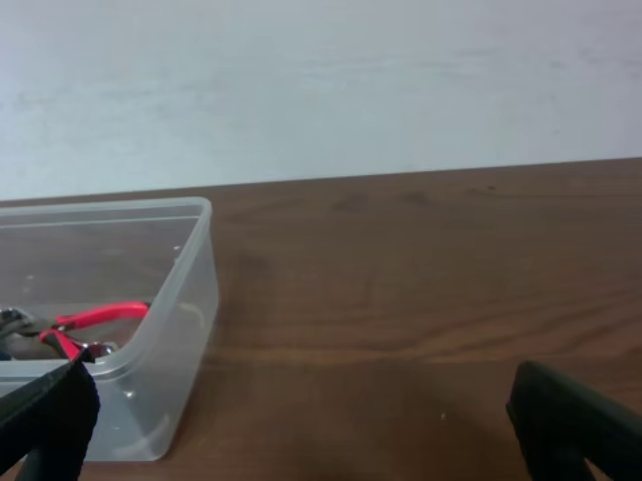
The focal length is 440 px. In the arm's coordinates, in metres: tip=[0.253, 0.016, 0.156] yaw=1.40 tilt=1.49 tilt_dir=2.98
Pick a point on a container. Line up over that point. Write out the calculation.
Container: pixel (55, 259)
Going straight down, the gripper lands: below the picture
Offset right in the picture ≈ -0.239 m
Offset up in the picture ≈ 0.265 m
Picture right, in the arm's axes = (cos(yaw), sin(yaw)) = (cos(1.40), sin(1.40)) = (0.170, 0.985)
Picture up, in the arm's axes = (-sin(yaw), cos(yaw)) = (-0.985, 0.170)
Move = offset right × picture right + offset up × picture up = -0.239 × (0.170, 0.985) + 0.265 × (-0.985, 0.170) = (-0.302, -0.190) m
Target = tip + move = (0.253, 0.016) + (-0.302, -0.190) = (-0.049, -0.174) m
Length of the move = √((-0.302)² + (-0.190)²) = 0.357 m
Already lined up (within 0.02 m)? 0.357 ≥ 0.02, so no
